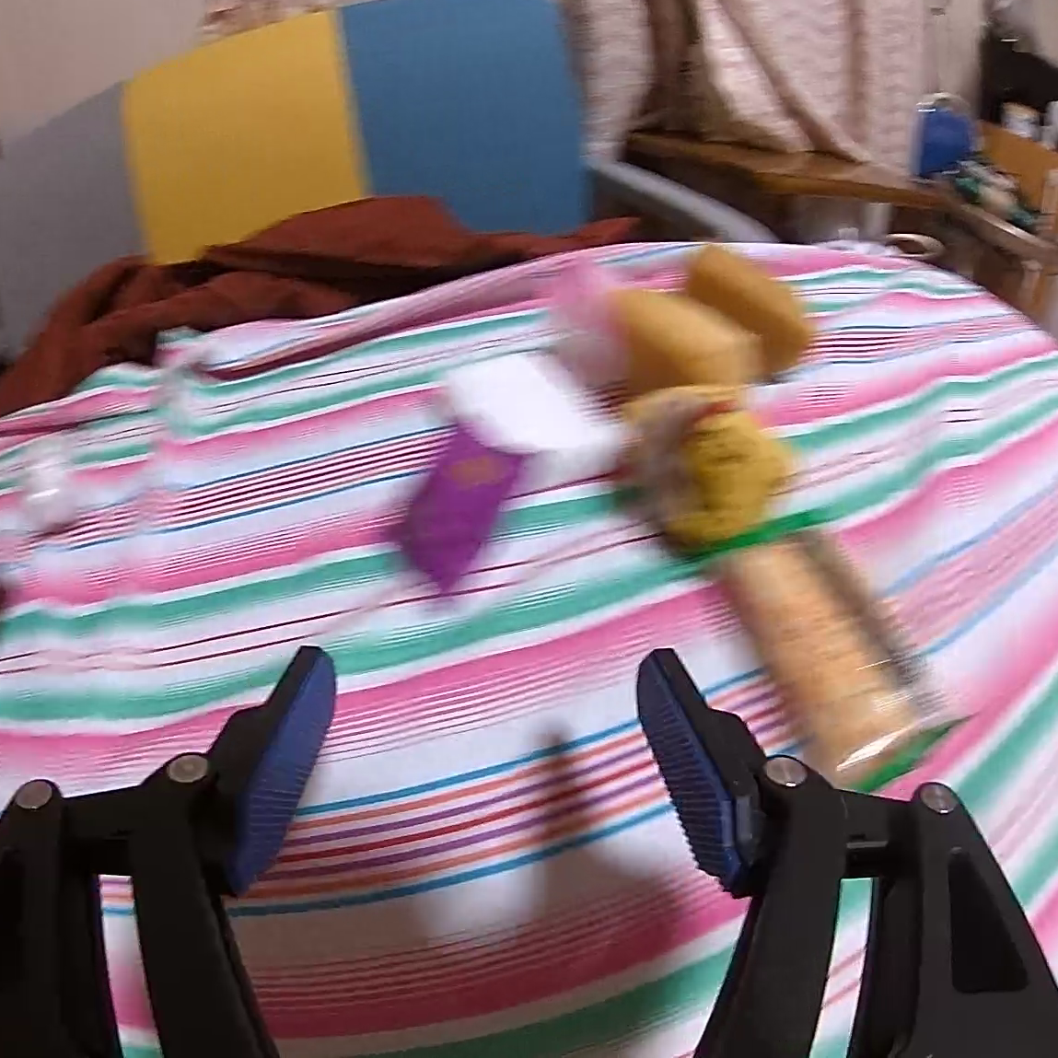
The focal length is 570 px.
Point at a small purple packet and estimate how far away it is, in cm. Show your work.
Location: (453, 511)
Edges: (421, 572), (489, 446)
Size in pixels = sqrt((489 - 421)^2 + (572 - 446)^2) = 143 px
Physical size ≈ 5.2 cm
Distance = focal length * physical size / size in pixels = 570 * 5.2 / 143 = 20.7 cm
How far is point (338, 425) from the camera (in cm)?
29.4
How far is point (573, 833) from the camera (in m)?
0.136
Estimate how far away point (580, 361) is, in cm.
29.1
